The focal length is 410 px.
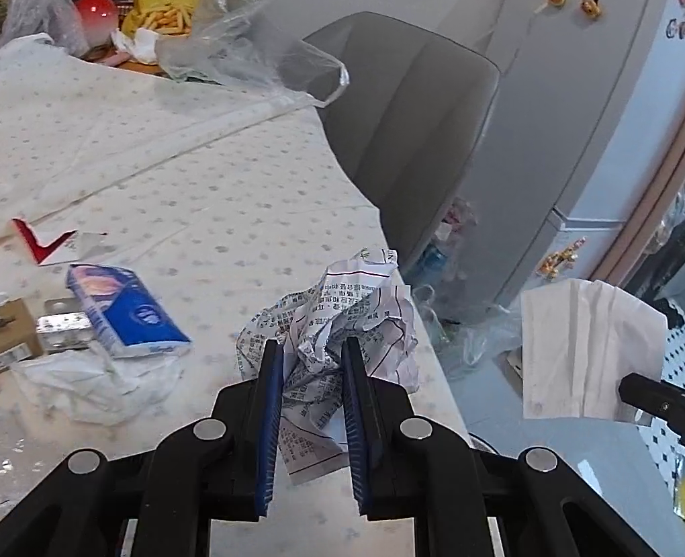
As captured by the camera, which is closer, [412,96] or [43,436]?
[43,436]

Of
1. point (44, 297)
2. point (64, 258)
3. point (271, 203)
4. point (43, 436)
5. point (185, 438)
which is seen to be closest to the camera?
point (185, 438)

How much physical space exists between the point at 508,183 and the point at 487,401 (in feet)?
2.22

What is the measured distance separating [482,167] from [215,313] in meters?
1.15

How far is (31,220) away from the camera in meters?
0.26

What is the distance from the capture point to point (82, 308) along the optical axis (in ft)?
0.65

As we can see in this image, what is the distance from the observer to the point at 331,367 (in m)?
0.12

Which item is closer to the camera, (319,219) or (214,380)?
(214,380)

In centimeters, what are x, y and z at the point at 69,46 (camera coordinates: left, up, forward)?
(43.8, 37.1, 48.2)

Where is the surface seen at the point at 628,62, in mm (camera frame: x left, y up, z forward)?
(-703, 490, 710)

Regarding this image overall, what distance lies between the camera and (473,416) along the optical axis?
117.4 centimetres

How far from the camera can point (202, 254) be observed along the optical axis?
0.31 m

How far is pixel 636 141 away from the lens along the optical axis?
2.844 feet

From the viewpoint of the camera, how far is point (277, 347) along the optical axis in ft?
0.38

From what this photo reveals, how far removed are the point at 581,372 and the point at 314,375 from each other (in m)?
0.19

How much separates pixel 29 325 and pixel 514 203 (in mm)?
1191

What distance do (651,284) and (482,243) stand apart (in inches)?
46.93

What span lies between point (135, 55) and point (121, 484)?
749 millimetres

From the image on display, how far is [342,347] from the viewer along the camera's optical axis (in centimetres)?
11.7

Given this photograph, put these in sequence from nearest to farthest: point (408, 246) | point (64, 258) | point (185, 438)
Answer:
point (185, 438), point (64, 258), point (408, 246)

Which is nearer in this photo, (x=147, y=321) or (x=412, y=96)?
(x=147, y=321)

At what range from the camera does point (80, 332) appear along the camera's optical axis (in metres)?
0.20

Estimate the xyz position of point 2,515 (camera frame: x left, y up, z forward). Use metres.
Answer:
(0.164, -0.125, 0.127)
